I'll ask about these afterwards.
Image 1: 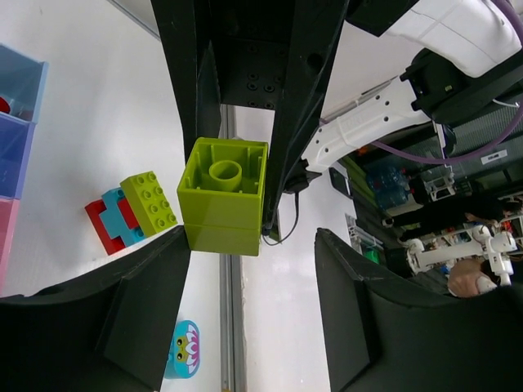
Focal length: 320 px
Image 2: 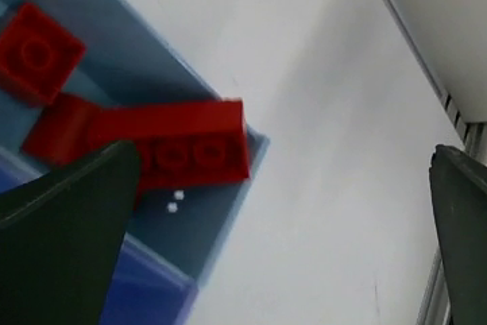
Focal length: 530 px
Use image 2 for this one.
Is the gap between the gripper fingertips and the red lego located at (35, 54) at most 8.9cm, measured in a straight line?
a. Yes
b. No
b
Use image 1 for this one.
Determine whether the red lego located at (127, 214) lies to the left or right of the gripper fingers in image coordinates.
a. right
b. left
b
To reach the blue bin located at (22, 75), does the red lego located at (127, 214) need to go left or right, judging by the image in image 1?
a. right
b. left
b
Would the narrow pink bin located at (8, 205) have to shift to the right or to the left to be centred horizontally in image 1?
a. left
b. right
b
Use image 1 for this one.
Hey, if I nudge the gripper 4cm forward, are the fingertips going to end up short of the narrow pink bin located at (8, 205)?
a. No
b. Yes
b
